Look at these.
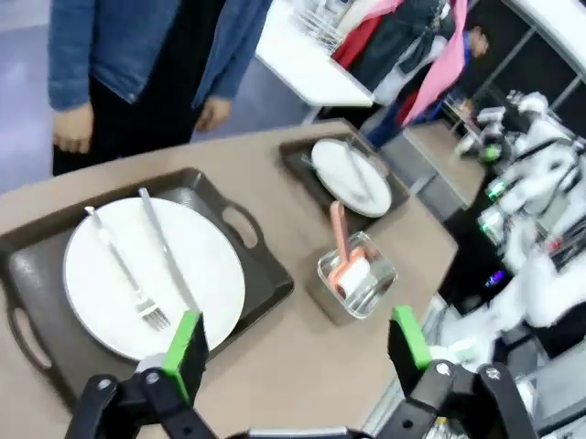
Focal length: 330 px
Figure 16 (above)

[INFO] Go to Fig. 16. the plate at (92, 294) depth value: 35.9 centimetres.
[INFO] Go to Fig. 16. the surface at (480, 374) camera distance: 8.7 centimetres.
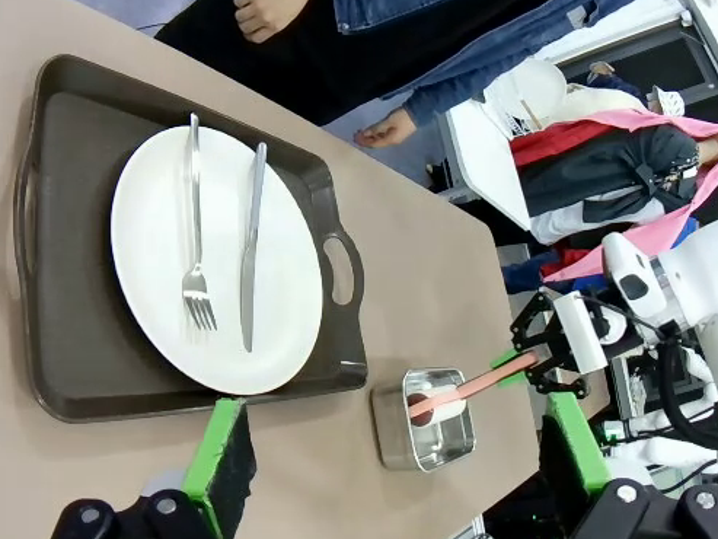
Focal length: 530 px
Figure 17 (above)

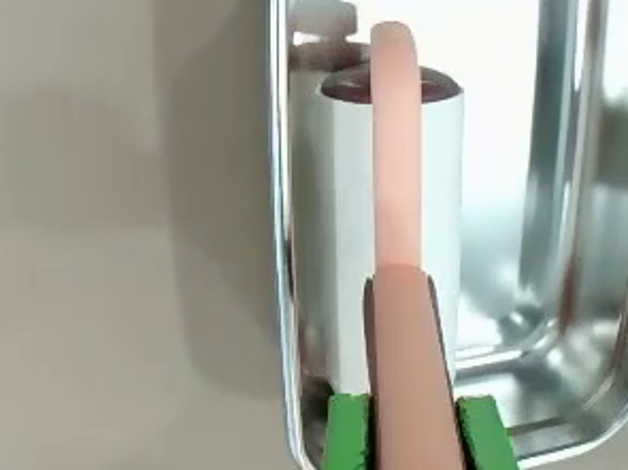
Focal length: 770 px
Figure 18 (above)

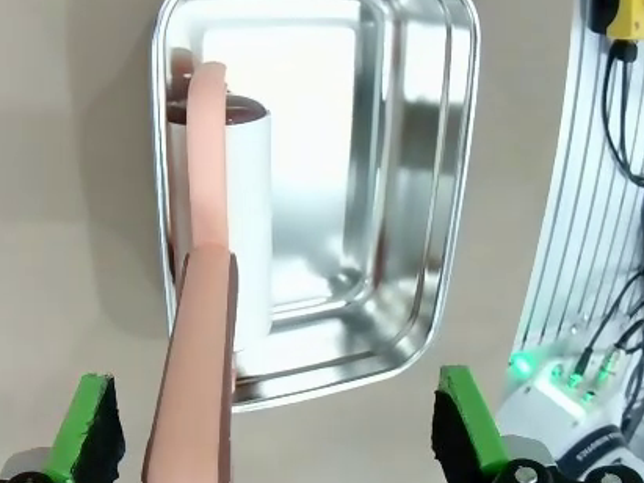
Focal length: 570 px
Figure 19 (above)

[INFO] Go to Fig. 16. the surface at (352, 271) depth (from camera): 59.8 centimetres.
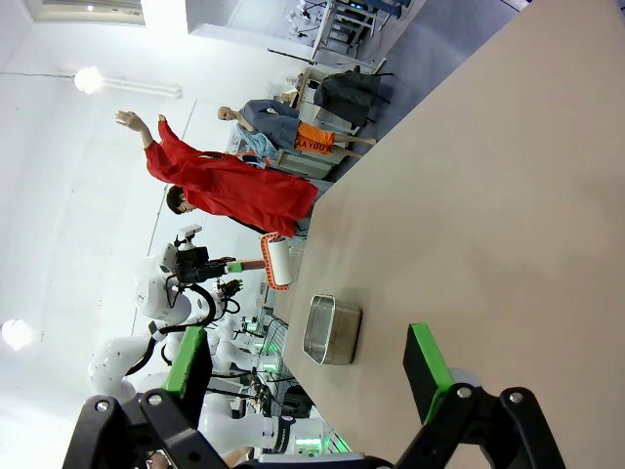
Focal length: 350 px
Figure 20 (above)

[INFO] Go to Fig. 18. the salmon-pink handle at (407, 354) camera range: 15.2 centimetres.
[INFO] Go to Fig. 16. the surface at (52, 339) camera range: 30.5 centimetres.
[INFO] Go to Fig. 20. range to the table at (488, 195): 34.3 centimetres.
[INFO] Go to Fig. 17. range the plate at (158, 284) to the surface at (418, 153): 286.0 centimetres.
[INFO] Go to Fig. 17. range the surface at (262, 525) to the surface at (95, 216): 30.2 centimetres.
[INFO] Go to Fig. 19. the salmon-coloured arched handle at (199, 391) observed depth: 13.2 centimetres.
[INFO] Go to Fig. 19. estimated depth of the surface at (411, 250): 27.4 centimetres.
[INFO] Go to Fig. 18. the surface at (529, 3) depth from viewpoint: 24.3 centimetres.
